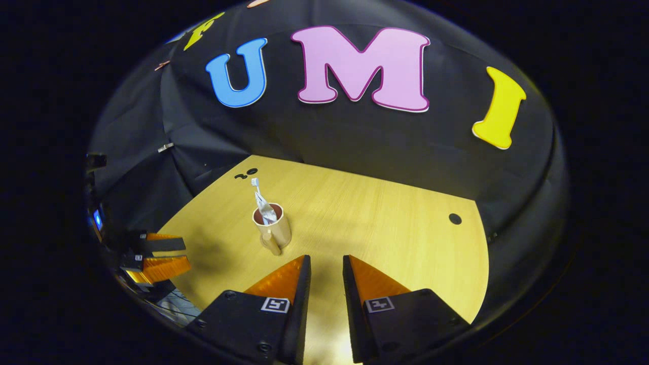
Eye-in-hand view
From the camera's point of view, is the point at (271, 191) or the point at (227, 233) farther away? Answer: the point at (271, 191)
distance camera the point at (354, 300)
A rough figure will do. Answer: 7 centimeters
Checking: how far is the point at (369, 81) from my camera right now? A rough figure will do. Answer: 30 centimeters
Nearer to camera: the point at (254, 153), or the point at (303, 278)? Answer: the point at (303, 278)
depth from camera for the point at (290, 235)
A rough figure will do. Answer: 40 centimeters
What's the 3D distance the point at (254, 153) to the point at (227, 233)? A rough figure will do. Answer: 50 centimeters
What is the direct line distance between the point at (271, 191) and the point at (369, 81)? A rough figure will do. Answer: 51 centimeters
